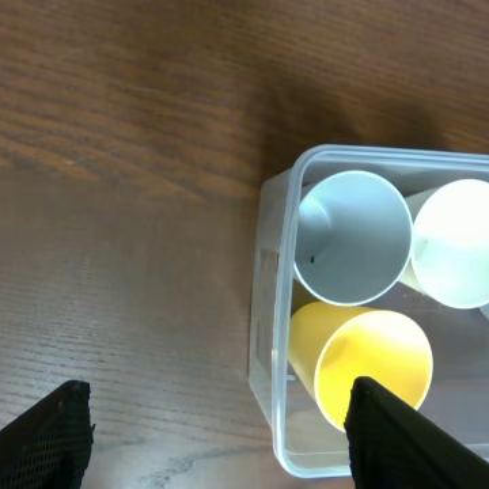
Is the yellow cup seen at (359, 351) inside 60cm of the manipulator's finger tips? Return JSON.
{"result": true}
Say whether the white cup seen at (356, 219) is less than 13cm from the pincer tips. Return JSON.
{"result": false}
